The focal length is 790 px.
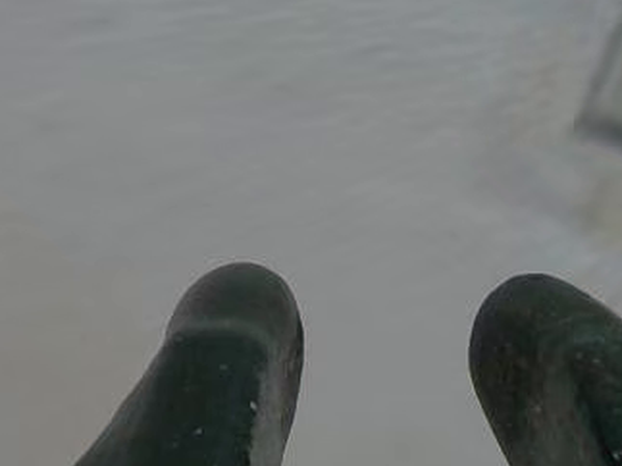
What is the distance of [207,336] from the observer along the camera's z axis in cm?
7.6

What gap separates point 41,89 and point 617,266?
0.481ft

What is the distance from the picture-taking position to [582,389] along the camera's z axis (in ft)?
0.237

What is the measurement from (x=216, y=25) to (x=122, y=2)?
2.1 cm

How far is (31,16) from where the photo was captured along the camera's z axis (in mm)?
179

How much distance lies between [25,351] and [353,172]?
11.1 cm

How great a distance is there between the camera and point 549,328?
0.084m

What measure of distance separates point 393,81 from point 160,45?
0.054m

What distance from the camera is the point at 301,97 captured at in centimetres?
18.2

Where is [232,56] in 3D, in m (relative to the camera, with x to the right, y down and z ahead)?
(-0.018, -0.040, 0.179)

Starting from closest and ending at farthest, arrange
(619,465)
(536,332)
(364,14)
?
1. (619,465)
2. (536,332)
3. (364,14)

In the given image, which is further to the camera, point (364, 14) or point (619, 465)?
point (364, 14)

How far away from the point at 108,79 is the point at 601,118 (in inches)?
4.48

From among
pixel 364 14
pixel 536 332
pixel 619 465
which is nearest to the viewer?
pixel 619 465

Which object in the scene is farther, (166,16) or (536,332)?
(166,16)

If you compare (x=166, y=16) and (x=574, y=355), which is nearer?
(x=574, y=355)

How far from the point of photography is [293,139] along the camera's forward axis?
7.37 inches

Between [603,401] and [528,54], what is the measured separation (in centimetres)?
11.7

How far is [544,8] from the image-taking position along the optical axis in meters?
0.165

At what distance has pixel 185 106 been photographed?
186 mm

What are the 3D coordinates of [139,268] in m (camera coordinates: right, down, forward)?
(-0.045, 0.009, 0.209)

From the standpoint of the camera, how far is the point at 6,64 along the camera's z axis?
185 mm

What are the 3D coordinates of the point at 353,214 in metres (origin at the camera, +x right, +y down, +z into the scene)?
(0.011, -0.005, 0.195)
